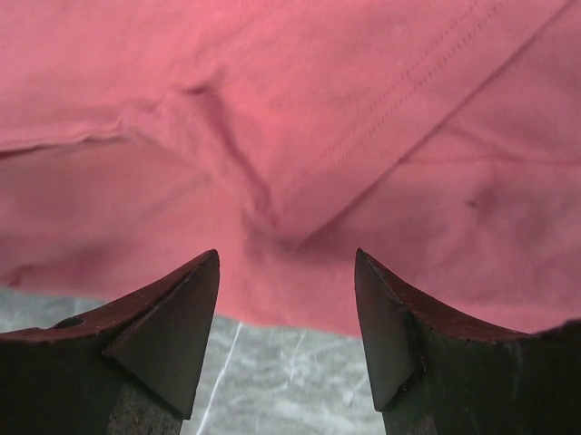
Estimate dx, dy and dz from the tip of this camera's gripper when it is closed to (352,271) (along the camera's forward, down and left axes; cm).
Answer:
(2.5, 0.9, -3.2)

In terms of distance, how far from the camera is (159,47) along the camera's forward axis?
0.16 metres

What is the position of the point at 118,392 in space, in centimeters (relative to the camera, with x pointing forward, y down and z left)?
(6.8, 3.4, 3.4)

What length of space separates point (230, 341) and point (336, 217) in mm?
102

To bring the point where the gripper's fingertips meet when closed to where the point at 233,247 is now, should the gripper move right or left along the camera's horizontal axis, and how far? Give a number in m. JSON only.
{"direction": "left", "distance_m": 0.028}

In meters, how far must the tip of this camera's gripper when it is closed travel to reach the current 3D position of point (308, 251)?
0.03

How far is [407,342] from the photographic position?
0.242ft

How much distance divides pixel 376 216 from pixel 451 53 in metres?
0.07

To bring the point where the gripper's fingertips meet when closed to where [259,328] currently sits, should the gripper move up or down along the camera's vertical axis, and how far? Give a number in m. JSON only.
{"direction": "down", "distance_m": 0.045}

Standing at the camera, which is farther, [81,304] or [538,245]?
[81,304]

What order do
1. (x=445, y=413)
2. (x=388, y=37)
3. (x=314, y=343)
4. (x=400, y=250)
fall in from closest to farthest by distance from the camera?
(x=445, y=413)
(x=388, y=37)
(x=400, y=250)
(x=314, y=343)

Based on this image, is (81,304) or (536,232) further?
(81,304)

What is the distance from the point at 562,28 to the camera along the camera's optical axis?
4.82 inches

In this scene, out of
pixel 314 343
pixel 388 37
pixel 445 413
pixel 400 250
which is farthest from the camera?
pixel 314 343

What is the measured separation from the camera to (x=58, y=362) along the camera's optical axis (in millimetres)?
51

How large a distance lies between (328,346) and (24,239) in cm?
19.6

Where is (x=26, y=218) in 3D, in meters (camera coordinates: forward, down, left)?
(0.212, 0.002, 0.163)

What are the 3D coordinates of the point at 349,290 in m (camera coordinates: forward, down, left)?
(0.179, 0.037, -0.026)

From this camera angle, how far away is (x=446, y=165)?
147mm

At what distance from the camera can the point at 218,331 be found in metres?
0.21

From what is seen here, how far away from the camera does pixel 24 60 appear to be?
175 mm

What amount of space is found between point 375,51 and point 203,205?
0.348ft

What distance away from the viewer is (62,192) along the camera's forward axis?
198 mm

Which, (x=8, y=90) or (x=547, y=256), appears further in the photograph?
(x=8, y=90)

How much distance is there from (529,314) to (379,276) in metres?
0.10

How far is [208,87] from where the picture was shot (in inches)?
6.25

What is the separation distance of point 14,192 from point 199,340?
17.0 cm
